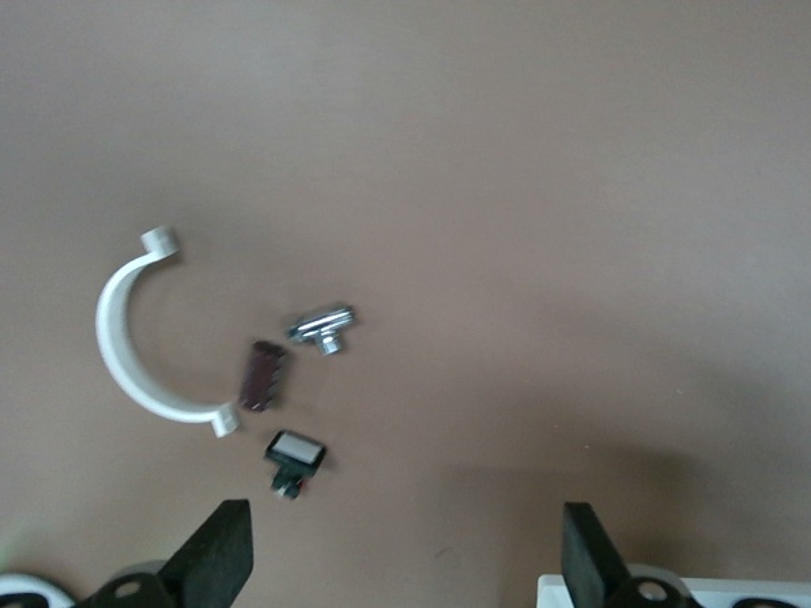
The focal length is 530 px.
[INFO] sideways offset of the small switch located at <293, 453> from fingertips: left by 127mm
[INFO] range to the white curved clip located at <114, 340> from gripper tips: 445mm
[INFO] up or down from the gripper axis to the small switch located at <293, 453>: down
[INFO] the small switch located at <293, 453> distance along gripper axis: 322mm
